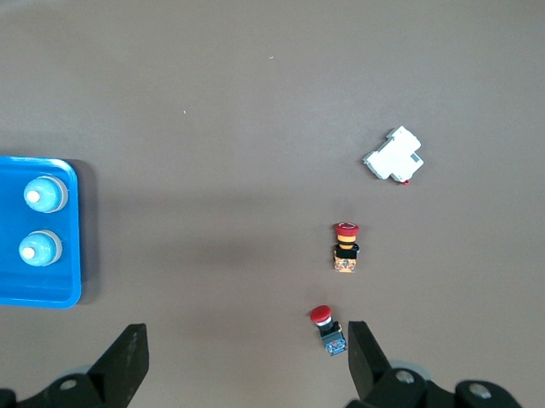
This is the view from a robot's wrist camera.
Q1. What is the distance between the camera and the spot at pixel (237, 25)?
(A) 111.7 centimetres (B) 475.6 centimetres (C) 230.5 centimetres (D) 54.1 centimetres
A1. D

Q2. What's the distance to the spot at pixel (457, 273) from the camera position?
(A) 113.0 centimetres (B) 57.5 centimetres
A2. B

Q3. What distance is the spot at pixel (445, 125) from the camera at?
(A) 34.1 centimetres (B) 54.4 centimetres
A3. B

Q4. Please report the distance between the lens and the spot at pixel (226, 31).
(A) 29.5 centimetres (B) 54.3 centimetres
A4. B

